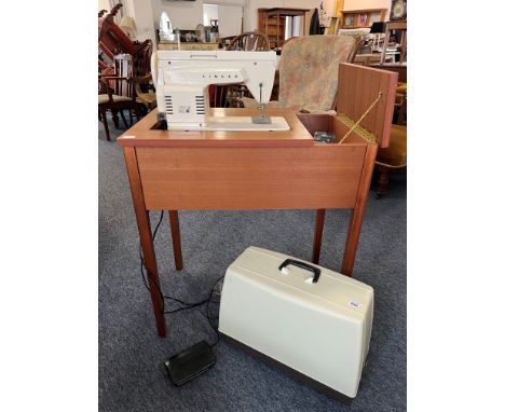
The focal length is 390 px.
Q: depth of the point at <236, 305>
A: roughly 1199 millimetres
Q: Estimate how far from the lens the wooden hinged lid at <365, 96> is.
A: roughly 1170 millimetres
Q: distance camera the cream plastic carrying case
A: roughly 1088 millimetres
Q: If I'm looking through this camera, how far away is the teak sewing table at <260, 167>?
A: roughly 1061 millimetres
